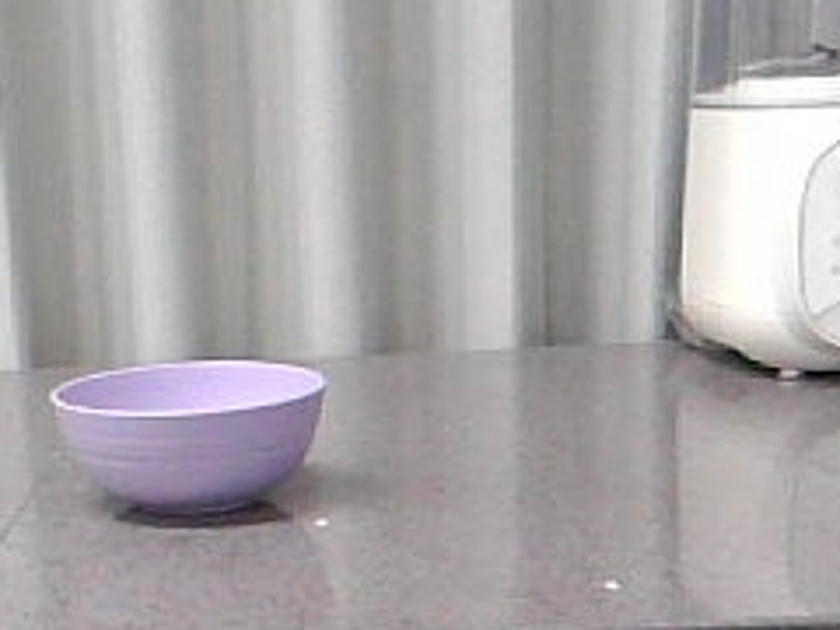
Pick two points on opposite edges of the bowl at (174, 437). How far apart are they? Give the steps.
Real size ~ 11.3 cm
Edge pixels: (64, 437), (309, 437)
Size in pixels = 309 - 64 = 245 px
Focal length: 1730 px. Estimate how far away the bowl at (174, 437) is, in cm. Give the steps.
Depth = focal length * real size / size in pixels = 1730 * 11.3 / 245 = 79.8 cm
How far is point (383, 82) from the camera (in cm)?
121.7
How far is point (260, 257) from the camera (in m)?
1.260
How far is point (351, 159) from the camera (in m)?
1.212
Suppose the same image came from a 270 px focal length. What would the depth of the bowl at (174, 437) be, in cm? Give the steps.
Depth = focal length * real size / size in pixels = 270 * 11.3 / 245 = 12.5 cm
